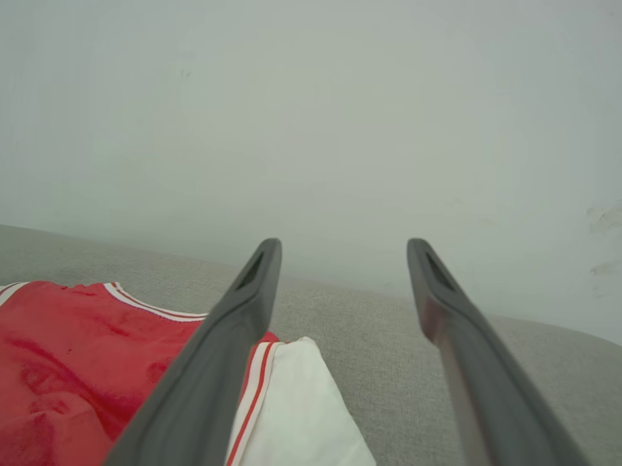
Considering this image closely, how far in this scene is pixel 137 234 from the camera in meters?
0.72

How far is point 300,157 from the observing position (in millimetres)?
555

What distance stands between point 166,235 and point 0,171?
1.493 feet

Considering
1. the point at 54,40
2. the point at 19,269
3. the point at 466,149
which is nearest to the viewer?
the point at 19,269

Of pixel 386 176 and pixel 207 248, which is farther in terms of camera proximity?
pixel 207 248

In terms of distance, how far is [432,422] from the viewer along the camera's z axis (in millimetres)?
231

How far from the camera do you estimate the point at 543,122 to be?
1.419 feet

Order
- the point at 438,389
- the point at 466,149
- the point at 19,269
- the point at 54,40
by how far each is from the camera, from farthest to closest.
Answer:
the point at 54,40
the point at 466,149
the point at 19,269
the point at 438,389

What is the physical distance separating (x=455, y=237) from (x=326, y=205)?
0.771 ft

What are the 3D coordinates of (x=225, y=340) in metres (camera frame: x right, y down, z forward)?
(-0.020, 0.025, 0.074)

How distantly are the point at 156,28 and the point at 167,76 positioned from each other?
7.8 centimetres

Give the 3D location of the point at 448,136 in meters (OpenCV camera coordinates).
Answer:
(0.217, -0.153, 0.477)

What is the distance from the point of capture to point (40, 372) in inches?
9.38

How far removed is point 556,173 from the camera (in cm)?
45.0

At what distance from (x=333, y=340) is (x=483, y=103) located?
1.344 feet

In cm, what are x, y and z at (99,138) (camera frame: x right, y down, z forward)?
(-42.5, -19.0, 65.6)

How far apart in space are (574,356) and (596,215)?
0.889ft

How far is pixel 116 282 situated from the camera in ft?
1.25

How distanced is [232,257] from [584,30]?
0.69 meters

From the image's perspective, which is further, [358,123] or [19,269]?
[358,123]

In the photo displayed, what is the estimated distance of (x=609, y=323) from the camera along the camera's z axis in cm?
50.2

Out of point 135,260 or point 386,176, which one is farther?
point 386,176

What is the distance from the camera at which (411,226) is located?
1.781 feet
